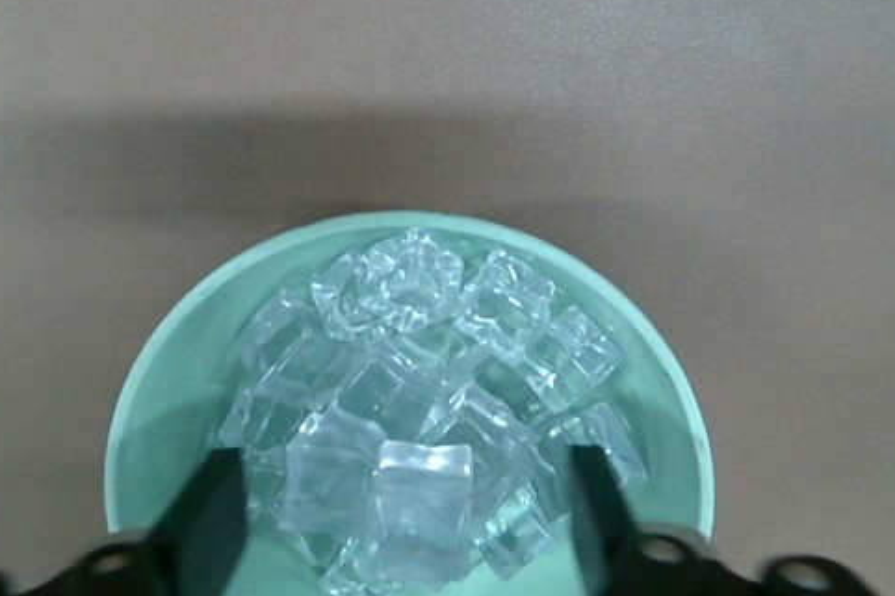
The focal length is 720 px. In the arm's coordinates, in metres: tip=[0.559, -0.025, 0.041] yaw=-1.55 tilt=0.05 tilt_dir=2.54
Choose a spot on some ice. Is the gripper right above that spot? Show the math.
Ice: pixel (418, 505)
Where the gripper would land: (412, 438)
Gap right in the picture ≈ 0.002 m
Gap up in the picture ≈ -0.017 m
Picture right, in the arm's axes = (cos(yaw), sin(yaw)) = (cos(-1.55), sin(-1.55)) = (0.021, -1.000)
Picture up, in the arm's axes = (-sin(yaw), cos(yaw)) = (1.000, 0.021)
Move = gap right × picture right + gap up × picture up = 0.002 × (0.021, -1.000) + (-0.017) × (1.000, 0.021) = (-0.017, -0.002) m
New position = tip + move = (0.559, -0.025) + (-0.017, -0.002) = (0.542, -0.027) m
Length of the move = √((-0.017)² + (-0.002)²) = 0.017 m
Lined up (within 0.02 m)? 0.017 < 0.02, so yes
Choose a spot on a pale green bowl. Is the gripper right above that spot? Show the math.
Pale green bowl: pixel (179, 390)
Where the gripper would land: (412, 438)
Gap right in the picture ≈ -0.054 m
Gap up in the picture ≈ 0.017 m
Picture right, in the arm's axes = (cos(yaw), sin(yaw)) = (cos(-1.55), sin(-1.55)) = (0.021, -1.000)
Picture up, in the arm's axes = (-sin(yaw), cos(yaw)) = (1.000, 0.021)
Move = gap right × picture right + gap up × picture up = -0.054 × (0.021, -1.000) + 0.017 × (1.000, 0.021) = (0.016, 0.054) m
New position = tip + move = (0.559, -0.025) + (0.016, 0.054) = (0.575, 0.029) m
Length of the move = √(0.016² + 0.054²) = 0.056 m
Lined up (within 0.02 m)? 0.056 ≥ 0.02, so no
